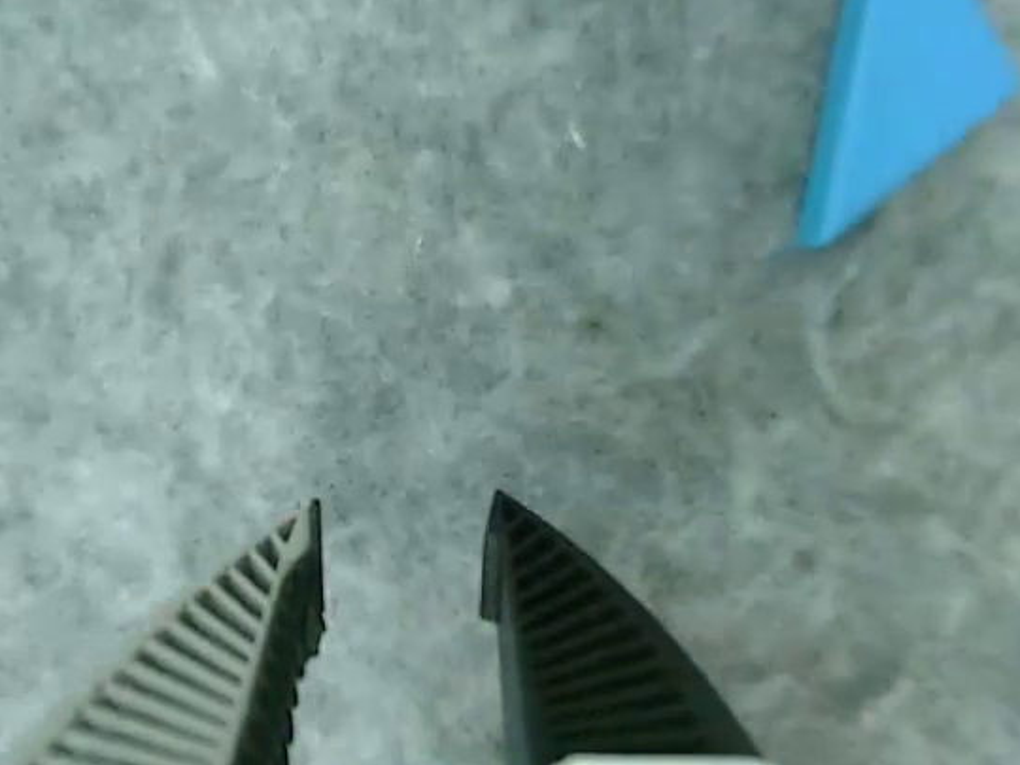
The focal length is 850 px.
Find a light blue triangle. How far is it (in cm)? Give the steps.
Location: (903, 99)
Edges: (824, 95), (977, 123)
Apparent size = sqrt((977 - 824)^2 + (123 - 95)^2) = 156 px
True size: about 2.0 cm
Depth = focal length * true size / apparent size = 850 * 2.0 / 156 = 10.9 cm
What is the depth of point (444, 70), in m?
0.122
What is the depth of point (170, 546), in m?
0.136
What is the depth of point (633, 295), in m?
0.129
